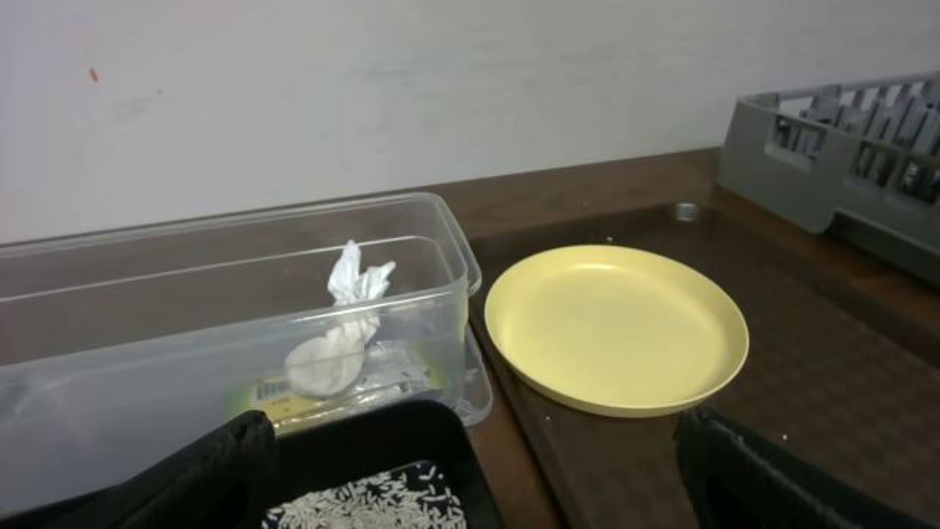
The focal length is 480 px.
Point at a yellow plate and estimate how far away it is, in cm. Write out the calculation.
Pixel: (619, 331)
Edge pixels: (486, 310), (747, 353)
Size in pixels = √((747 - 486)² + (353 - 310)²) = 265 px
Actual size ≈ 18.0 cm
Depth = focal length · actual size / size in pixels = 480 · 18.0 / 265 = 32.6 cm
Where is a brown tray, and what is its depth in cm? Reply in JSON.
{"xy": [833, 391], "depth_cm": 30.5}
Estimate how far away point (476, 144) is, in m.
0.601
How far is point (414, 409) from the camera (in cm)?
25.4
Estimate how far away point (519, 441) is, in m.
0.281
